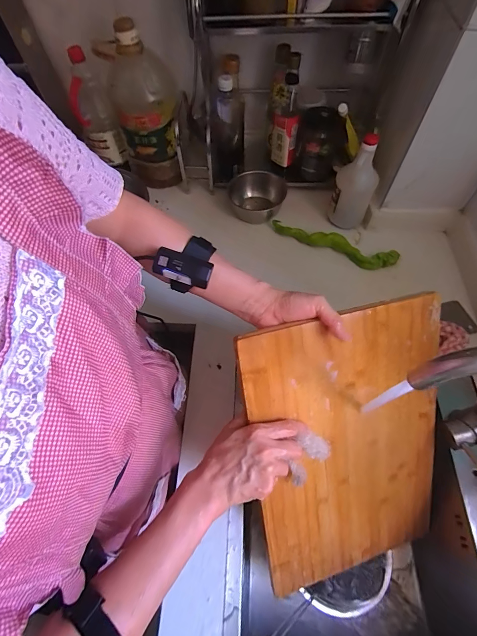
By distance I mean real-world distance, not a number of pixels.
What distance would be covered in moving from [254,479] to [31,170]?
0.366 metres

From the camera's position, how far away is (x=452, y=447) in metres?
0.523

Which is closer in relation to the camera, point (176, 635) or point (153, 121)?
point (176, 635)

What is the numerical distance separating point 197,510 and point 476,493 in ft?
1.520

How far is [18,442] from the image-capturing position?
18.6cm

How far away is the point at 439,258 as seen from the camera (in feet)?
2.720

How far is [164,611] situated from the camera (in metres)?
0.478

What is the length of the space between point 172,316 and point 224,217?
357mm

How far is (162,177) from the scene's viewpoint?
0.858 meters

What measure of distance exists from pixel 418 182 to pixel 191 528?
2.549 feet

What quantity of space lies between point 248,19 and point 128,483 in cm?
79.2

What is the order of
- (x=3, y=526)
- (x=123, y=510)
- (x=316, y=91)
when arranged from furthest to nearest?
1. (x=316, y=91)
2. (x=123, y=510)
3. (x=3, y=526)

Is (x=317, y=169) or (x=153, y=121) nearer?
(x=153, y=121)

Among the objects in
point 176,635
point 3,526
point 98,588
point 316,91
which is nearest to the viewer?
point 3,526

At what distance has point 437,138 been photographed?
0.626m

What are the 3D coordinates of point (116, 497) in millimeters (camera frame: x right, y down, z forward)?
(-144, 211, 385)

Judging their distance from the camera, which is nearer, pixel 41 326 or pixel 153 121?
pixel 41 326

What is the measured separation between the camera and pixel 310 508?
501 millimetres

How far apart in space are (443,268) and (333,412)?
61.6 centimetres

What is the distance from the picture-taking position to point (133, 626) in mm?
299

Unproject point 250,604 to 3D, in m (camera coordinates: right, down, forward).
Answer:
(0.023, 0.541, 0.629)

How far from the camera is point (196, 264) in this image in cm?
37.7

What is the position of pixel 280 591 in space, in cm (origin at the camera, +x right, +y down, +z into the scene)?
(6.8, 44.6, 54.3)
